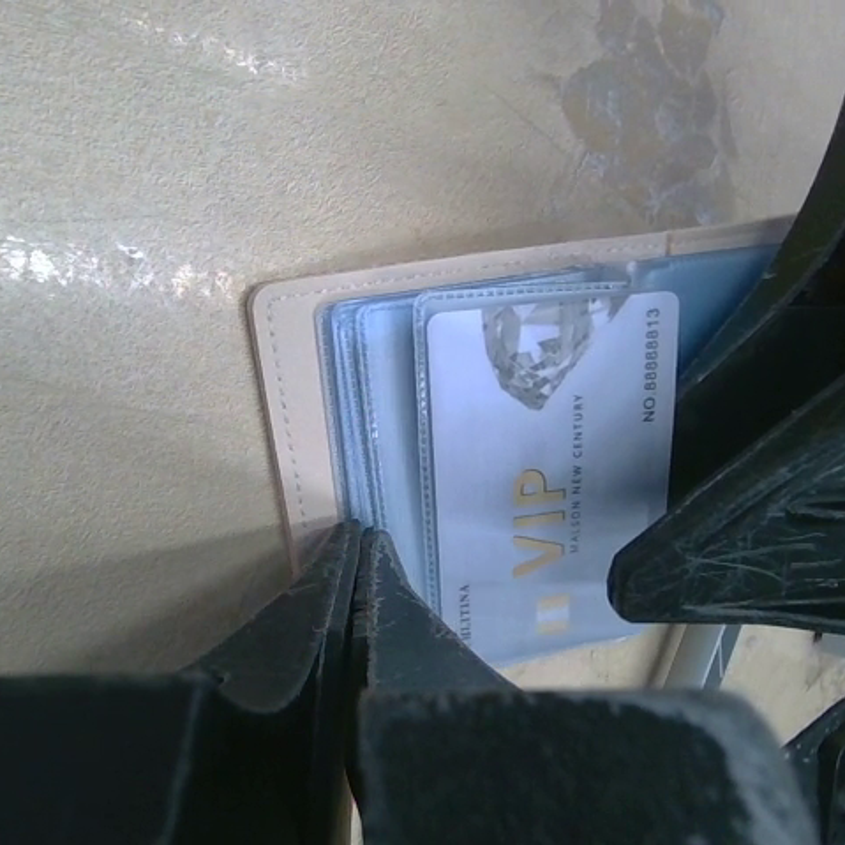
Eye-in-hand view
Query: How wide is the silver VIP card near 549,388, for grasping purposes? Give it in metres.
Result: approximately 0.055m
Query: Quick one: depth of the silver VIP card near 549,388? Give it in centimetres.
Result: approximately 14.3cm
